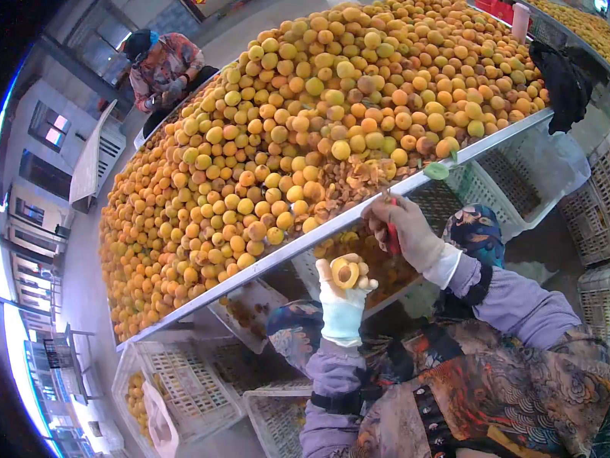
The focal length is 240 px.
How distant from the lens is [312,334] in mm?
413

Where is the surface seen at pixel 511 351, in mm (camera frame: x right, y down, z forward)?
(271, 168, 187)

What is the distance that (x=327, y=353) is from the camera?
0.32 meters

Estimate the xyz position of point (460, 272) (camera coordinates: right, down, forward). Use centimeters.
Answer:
(21.2, 6.1, 26.7)

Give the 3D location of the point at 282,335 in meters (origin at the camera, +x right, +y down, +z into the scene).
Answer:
(-0.046, 0.197, 0.403)

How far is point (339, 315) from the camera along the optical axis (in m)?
0.34

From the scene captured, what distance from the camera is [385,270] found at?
638 millimetres

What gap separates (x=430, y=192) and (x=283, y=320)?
73.3cm

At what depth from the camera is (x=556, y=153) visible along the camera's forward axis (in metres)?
0.39

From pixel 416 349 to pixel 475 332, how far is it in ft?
0.39

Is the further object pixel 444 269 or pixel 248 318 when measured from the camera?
pixel 248 318

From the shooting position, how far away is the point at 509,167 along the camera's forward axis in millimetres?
681

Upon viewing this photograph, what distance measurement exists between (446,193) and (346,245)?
1.467 ft

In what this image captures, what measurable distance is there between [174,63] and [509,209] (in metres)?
1.67

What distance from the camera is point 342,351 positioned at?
0.32 metres

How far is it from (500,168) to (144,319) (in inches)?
56.63

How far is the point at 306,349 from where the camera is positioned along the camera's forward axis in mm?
400

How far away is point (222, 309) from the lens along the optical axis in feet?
3.38

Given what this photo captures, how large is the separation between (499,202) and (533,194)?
0.39 meters
